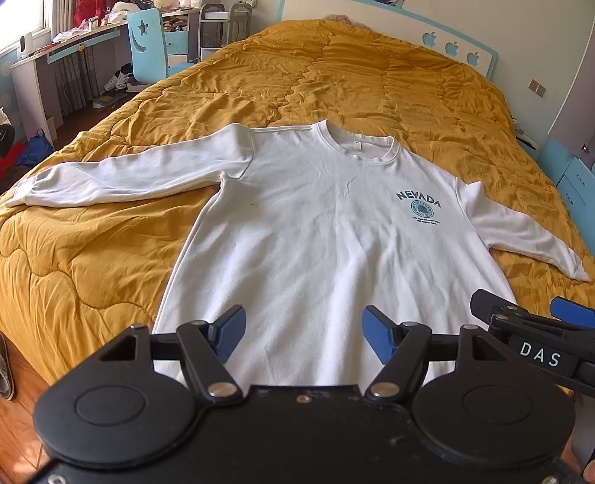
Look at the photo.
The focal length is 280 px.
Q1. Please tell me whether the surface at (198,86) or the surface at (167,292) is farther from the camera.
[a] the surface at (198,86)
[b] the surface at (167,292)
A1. [a]

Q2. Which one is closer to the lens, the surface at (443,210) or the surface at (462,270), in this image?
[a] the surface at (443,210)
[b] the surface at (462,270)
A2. [b]

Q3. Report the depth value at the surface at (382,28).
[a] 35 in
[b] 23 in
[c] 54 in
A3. [c]

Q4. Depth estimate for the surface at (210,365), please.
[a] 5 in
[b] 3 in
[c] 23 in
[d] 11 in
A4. [b]

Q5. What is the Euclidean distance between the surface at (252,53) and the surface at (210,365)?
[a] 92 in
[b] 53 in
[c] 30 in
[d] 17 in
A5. [b]

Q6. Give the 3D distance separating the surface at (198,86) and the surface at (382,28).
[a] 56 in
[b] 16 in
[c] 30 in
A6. [a]

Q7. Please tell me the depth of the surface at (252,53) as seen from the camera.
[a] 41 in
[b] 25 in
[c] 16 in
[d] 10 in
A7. [a]

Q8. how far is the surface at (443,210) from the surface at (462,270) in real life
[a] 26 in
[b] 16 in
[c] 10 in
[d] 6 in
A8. [d]

